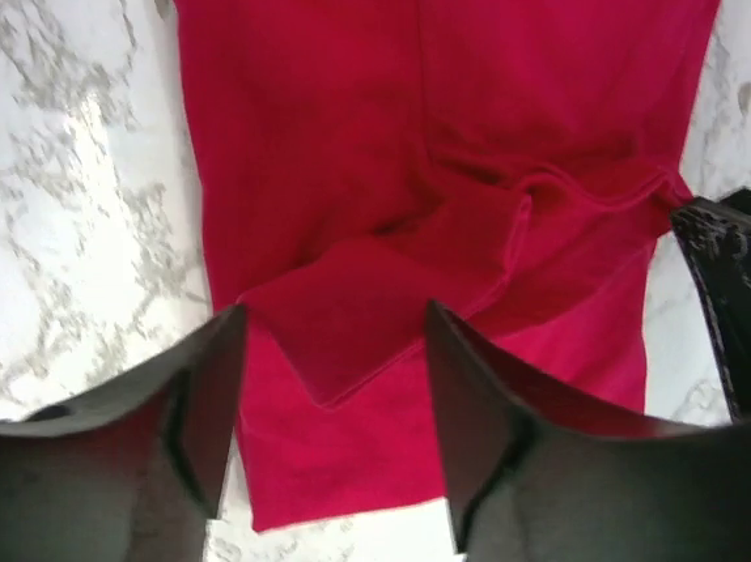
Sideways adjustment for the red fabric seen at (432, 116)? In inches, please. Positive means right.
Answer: 1.4
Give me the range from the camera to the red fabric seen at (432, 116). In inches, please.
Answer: 7.3
